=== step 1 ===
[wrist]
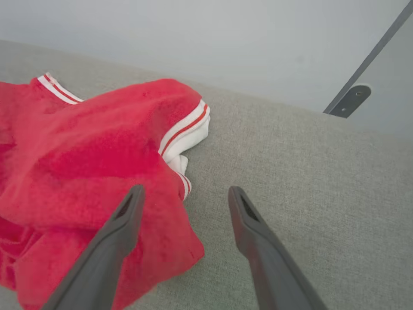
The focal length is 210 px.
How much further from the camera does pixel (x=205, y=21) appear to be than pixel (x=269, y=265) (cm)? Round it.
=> 32 centimeters.
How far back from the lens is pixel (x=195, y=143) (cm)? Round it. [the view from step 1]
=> 25 centimeters.
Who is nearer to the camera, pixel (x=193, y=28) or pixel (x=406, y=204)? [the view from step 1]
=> Pixel (x=406, y=204).
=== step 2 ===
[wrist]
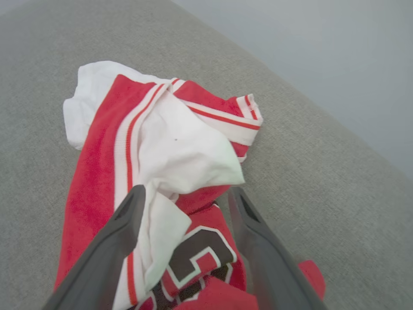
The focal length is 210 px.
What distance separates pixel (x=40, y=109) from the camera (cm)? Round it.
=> 22 centimeters.
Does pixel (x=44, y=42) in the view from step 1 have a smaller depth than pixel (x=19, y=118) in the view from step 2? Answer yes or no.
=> No.
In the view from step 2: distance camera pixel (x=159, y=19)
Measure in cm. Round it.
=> 33 centimeters.
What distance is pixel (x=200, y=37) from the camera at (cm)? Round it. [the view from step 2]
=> 32 centimeters.
